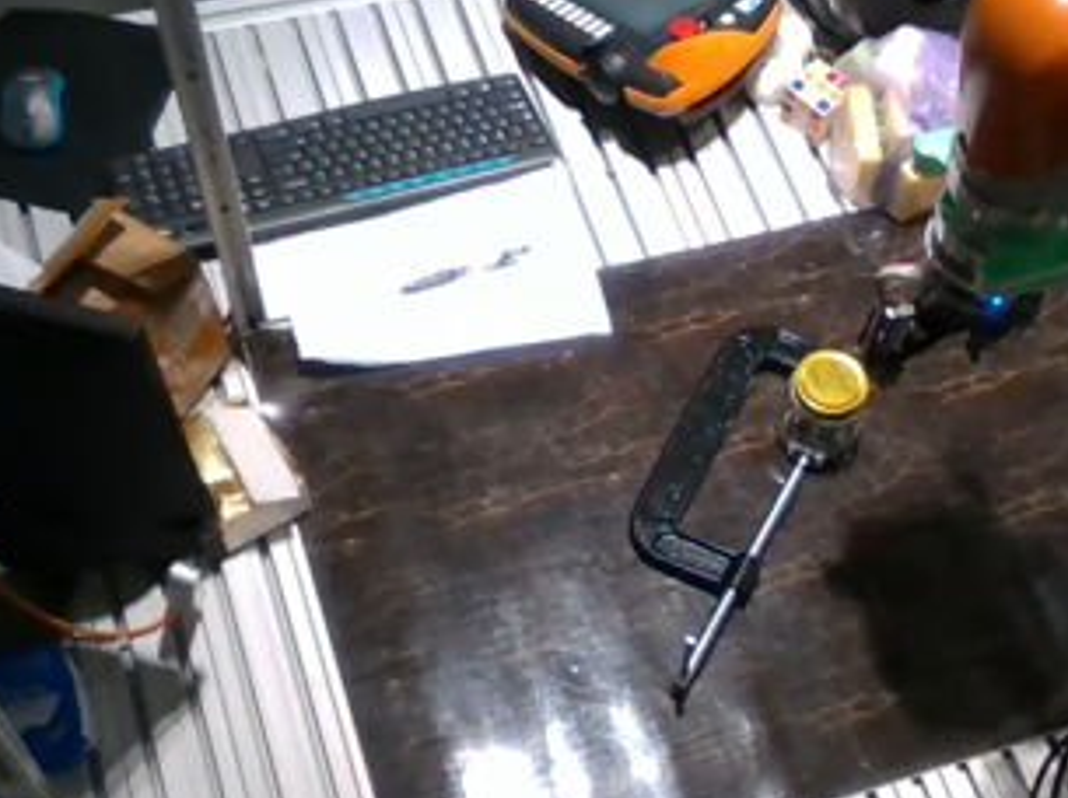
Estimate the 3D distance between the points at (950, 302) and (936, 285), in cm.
1.7
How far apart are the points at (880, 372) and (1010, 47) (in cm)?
37.6
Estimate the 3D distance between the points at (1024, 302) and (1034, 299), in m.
0.009
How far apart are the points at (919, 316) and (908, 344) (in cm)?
3.5
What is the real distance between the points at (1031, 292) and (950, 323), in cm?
7.3
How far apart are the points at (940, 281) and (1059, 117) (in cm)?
23.2
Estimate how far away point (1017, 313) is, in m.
1.306
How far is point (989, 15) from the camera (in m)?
0.977
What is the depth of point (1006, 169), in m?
1.044
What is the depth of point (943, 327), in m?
1.248
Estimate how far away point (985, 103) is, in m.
1.008
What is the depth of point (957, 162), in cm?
109.0
